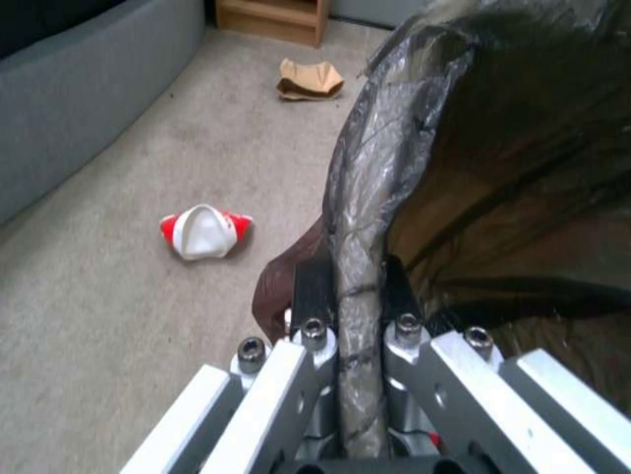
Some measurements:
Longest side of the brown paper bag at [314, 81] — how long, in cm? Approx. 18.9 cm.
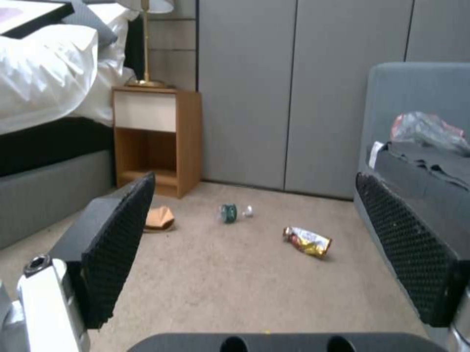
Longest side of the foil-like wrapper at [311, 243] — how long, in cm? Approx. 18.5 cm.
